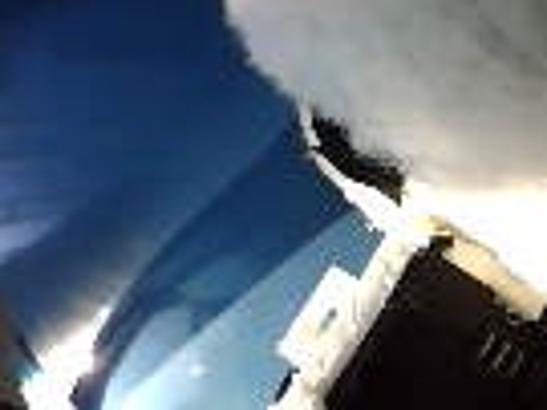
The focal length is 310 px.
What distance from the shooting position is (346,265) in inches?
3.26

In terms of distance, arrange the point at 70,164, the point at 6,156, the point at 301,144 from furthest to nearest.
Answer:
the point at 6,156, the point at 70,164, the point at 301,144

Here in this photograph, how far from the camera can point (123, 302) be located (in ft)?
0.401

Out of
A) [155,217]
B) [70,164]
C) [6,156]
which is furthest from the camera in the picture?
[6,156]

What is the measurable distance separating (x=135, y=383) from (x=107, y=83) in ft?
0.462

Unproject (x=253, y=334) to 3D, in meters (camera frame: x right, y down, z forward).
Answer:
(-0.006, 0.042, 0.095)

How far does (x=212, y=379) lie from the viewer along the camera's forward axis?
103 millimetres

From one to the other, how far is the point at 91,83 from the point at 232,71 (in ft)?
0.255

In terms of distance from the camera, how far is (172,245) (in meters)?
0.109

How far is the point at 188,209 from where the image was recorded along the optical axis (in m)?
0.105

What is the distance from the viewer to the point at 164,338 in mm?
113

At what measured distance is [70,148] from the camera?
0.135 meters

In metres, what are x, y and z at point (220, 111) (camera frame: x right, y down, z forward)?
(-0.016, -0.030, 0.099)

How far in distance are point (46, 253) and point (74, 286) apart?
0.034 meters

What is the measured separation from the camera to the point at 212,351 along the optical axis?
0.336 ft

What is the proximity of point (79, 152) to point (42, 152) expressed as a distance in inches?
1.60

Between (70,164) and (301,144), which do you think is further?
(70,164)

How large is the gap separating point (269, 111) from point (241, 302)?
6.0 centimetres

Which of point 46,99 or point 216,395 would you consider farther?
point 46,99

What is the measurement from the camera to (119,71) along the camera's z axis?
119 millimetres

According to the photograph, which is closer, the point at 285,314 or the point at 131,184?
the point at 285,314

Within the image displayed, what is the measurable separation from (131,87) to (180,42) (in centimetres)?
2.8

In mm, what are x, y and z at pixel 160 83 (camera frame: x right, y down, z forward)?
(-41, -46, 109)
